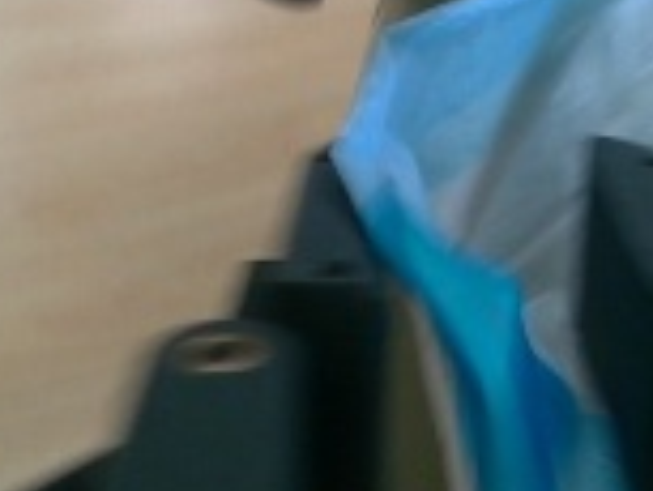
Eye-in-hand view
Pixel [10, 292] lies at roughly 33.1 cm from the camera.
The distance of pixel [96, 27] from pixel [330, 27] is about 13.5 cm.
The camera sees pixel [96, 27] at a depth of 46.9 cm.
